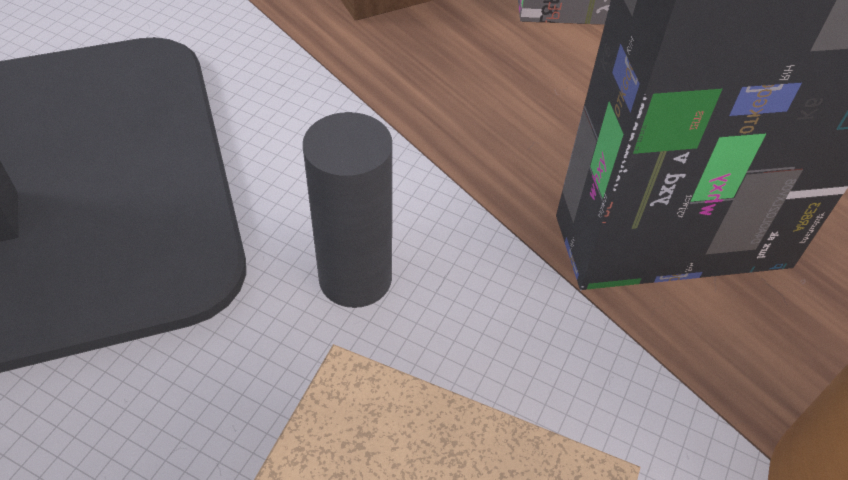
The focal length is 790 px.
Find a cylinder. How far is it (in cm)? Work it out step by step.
Pixel: (351, 206)
Endpoints: (310, 210), (391, 210)
Span in the image = 391 − 310 = 81 px
Physical span ≈ 2.8 cm
Depth = focal length × physical span / span in the image = 790 × 2.8 / 81 = 27.3 cm
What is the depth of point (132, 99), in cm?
36.0
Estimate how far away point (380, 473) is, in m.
0.214
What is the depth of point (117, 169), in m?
0.333
